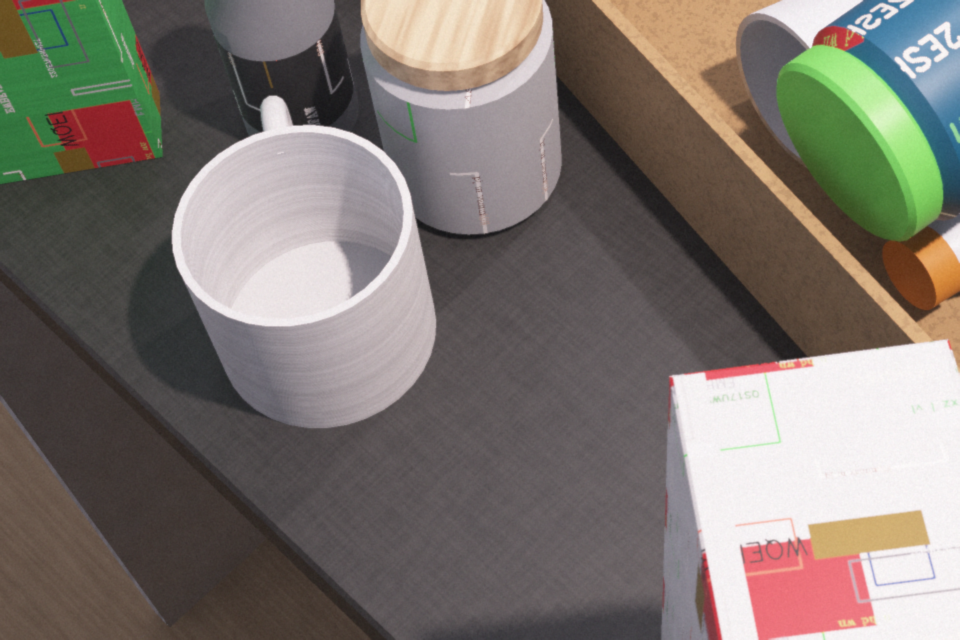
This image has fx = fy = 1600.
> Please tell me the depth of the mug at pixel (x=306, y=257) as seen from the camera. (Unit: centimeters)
65.4 cm.
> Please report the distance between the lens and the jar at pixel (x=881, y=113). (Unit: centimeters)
52.3 cm.
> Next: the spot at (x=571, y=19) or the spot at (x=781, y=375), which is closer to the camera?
The spot at (x=781, y=375).
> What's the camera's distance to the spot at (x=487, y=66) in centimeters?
56.9 cm.
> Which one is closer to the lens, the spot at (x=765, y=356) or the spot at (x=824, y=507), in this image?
The spot at (x=824, y=507).
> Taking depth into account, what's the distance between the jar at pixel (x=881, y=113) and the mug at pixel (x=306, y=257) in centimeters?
24.5 cm.
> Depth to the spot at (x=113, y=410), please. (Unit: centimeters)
110.7 cm.
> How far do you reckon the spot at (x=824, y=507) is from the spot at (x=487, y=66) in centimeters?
26.3 cm.
